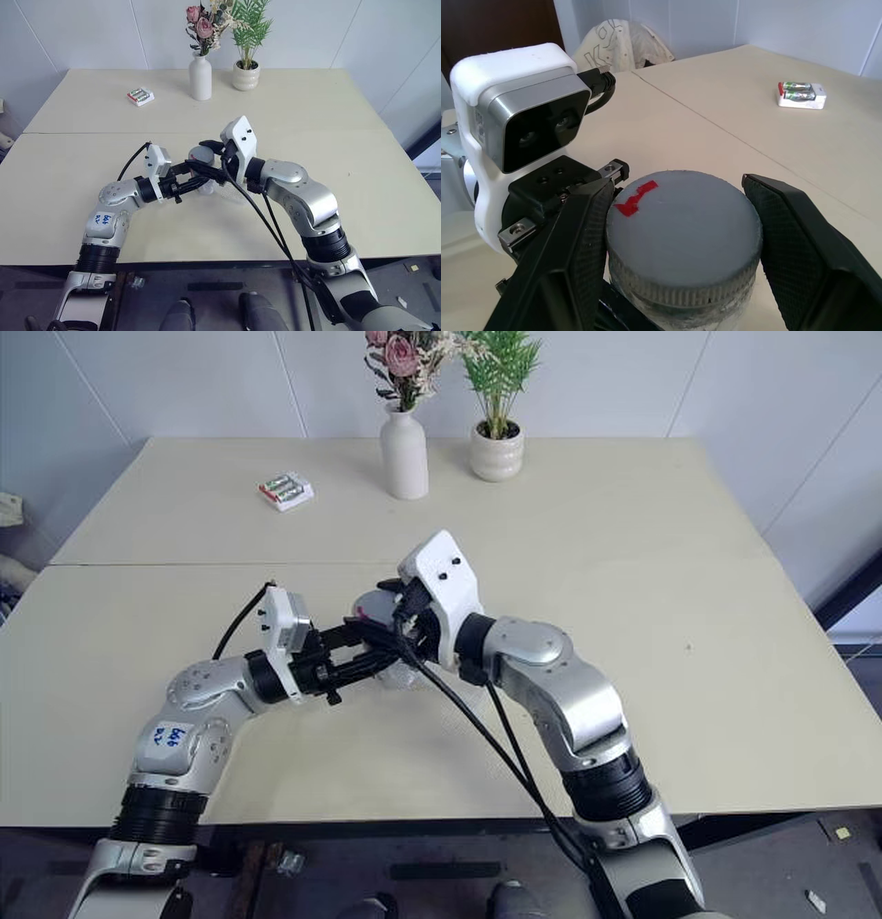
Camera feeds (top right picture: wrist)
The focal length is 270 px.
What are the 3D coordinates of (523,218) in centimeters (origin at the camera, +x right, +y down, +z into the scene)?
(-6.5, 2.6, 13.1)

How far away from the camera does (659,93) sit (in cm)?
56.0

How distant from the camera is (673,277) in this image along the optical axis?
70 mm

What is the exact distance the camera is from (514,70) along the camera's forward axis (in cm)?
10.3

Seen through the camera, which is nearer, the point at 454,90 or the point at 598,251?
the point at 598,251

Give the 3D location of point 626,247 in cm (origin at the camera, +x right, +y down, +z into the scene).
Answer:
(-0.9, 2.4, 7.7)

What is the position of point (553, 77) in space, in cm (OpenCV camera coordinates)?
(-4.3, -3.6, 11.2)

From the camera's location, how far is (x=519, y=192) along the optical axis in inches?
5.12

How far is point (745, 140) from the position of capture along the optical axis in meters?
0.404

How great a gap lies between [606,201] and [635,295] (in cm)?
3.0

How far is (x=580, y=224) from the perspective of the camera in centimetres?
6.7

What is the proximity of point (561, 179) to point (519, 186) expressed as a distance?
0.065 ft

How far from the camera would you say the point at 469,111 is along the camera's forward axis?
10.7 centimetres

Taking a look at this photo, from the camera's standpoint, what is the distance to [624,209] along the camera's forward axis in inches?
3.42

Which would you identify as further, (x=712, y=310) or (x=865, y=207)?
(x=865, y=207)

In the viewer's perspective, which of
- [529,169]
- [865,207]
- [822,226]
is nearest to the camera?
[822,226]

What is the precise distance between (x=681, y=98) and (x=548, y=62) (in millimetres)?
439

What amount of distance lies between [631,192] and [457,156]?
13.4 cm

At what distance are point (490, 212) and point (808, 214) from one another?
0.462 ft

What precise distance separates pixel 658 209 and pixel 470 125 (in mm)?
89

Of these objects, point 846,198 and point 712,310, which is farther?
point 846,198

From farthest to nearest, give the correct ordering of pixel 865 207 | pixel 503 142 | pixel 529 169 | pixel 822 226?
pixel 865 207, pixel 529 169, pixel 503 142, pixel 822 226

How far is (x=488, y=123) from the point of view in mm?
102
